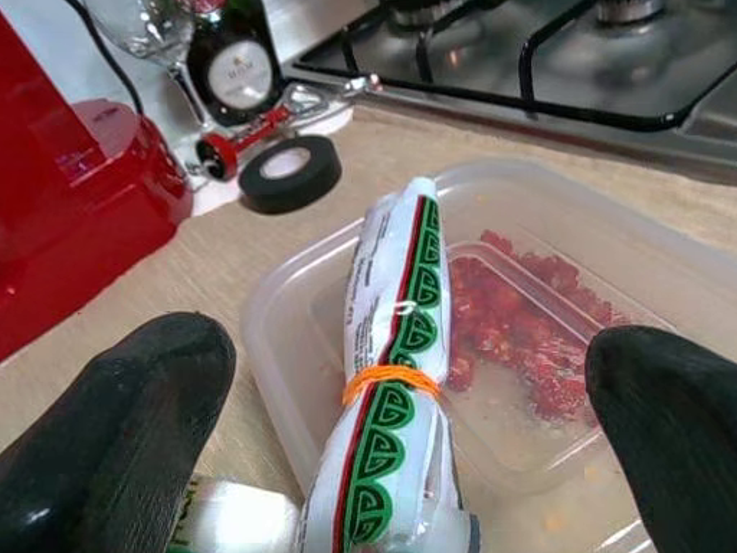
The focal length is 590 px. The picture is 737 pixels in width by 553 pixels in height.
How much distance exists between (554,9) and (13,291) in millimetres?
430

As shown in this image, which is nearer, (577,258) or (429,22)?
(577,258)

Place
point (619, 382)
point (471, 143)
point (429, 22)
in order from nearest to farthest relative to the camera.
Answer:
1. point (619, 382)
2. point (471, 143)
3. point (429, 22)

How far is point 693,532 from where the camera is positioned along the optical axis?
0.07 m

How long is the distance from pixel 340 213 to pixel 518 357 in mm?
171

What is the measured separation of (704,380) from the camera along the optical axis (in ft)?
0.24

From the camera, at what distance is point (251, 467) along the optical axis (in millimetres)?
233

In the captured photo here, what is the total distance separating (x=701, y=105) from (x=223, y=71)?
1.117ft

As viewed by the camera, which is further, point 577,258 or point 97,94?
point 97,94

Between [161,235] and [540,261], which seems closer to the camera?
[540,261]

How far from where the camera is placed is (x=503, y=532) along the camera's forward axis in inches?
7.25

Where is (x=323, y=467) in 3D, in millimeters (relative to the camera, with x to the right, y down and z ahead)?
(-12, 50, 151)

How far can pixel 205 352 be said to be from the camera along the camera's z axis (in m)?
0.09

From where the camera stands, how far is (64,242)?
1.187ft

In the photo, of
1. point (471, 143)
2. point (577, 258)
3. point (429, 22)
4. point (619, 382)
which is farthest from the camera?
point (429, 22)

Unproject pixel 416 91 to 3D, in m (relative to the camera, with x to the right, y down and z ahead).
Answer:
(0.036, -0.138, 0.439)

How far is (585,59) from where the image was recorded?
38.9 centimetres

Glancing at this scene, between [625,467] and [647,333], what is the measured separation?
0.83 inches

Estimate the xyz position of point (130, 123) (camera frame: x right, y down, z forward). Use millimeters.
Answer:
(-175, -112, 424)

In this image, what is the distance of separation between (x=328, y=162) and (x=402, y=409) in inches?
10.69

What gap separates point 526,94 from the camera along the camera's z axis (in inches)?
15.06

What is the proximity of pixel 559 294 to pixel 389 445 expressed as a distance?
147mm

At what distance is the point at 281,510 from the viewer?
167 mm
